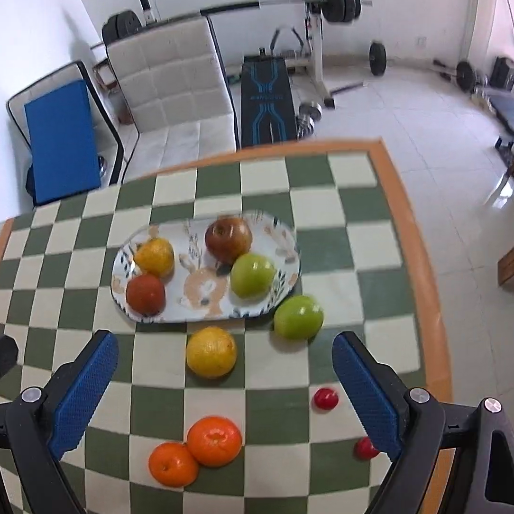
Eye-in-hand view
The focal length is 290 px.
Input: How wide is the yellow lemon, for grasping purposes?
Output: ~6 centimeters
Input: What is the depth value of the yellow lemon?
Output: ~32 centimeters
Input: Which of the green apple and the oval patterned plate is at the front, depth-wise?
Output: the green apple
